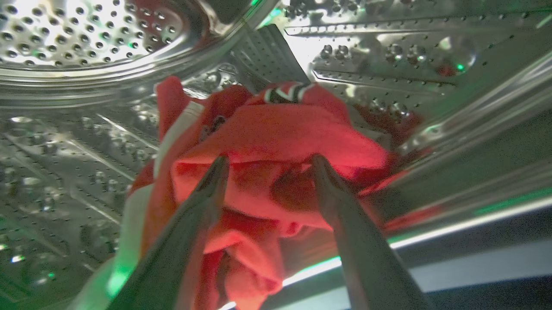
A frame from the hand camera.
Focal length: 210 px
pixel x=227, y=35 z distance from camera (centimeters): 30
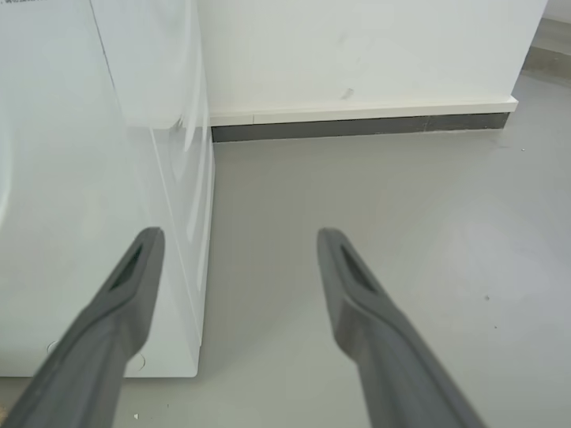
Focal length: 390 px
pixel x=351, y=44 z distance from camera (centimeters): 81
